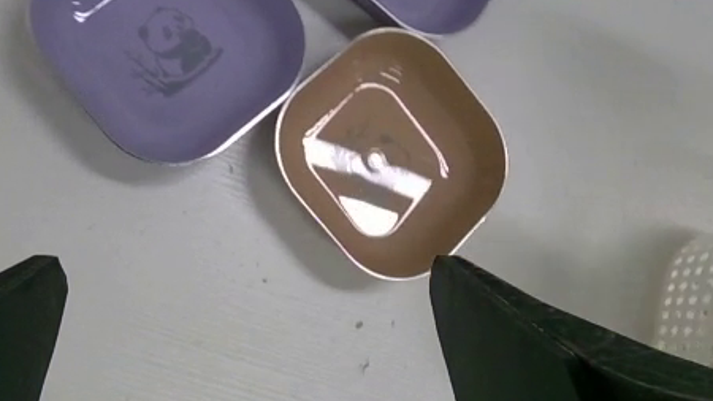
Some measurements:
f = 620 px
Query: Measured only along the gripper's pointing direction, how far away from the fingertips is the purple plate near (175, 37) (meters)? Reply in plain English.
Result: The forward offset of the purple plate near (175, 37) from the gripper's fingertips along the gripper's pointing direction is 0.24 m.
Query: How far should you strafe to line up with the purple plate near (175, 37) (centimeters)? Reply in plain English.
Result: The sideways correction needed to align the end effector with the purple plate near (175, 37) is 5 cm to the left.
